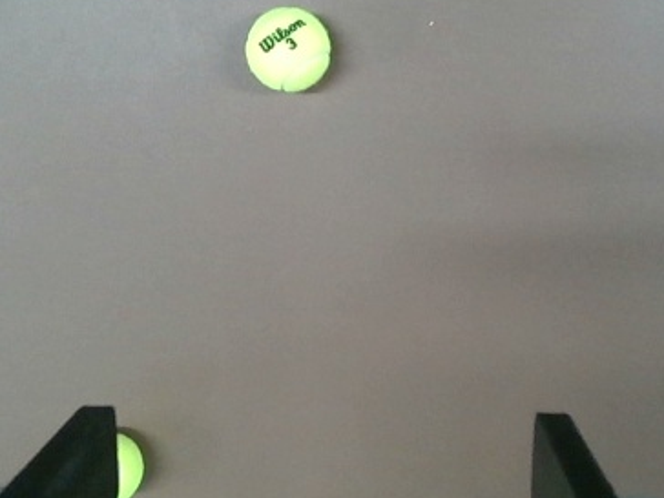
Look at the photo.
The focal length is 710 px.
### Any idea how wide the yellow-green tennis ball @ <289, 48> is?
67 millimetres

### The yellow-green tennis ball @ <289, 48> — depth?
555 millimetres

